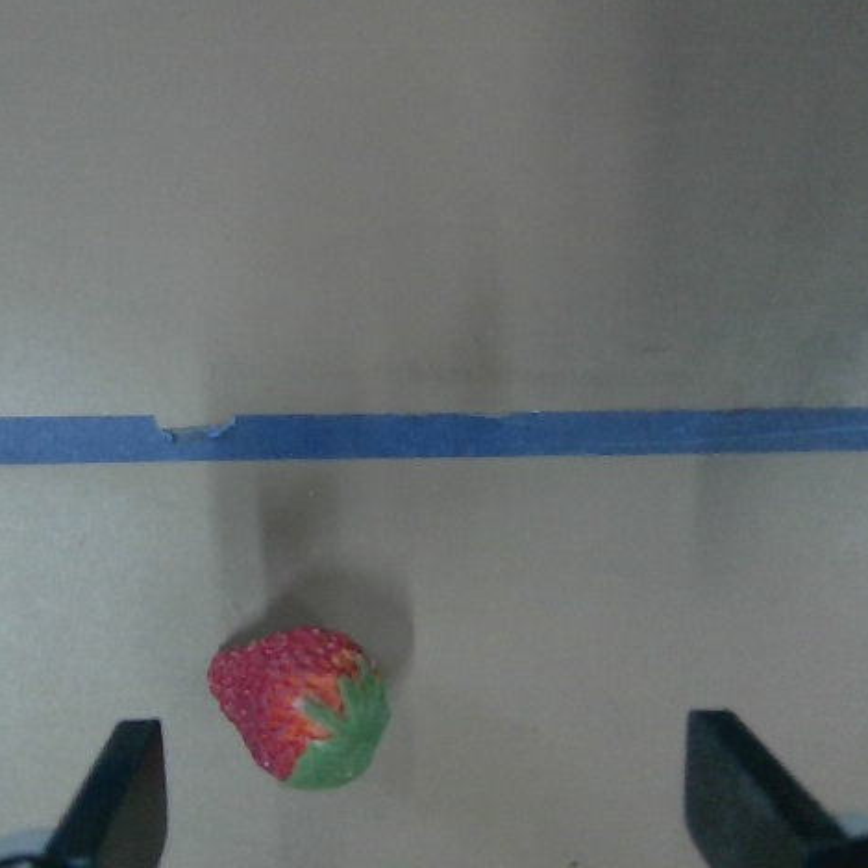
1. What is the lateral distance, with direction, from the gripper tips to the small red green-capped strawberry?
left 2.3 cm
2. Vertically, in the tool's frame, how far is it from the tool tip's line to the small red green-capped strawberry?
up 0.6 cm
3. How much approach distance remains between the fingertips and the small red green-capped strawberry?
0.5 cm
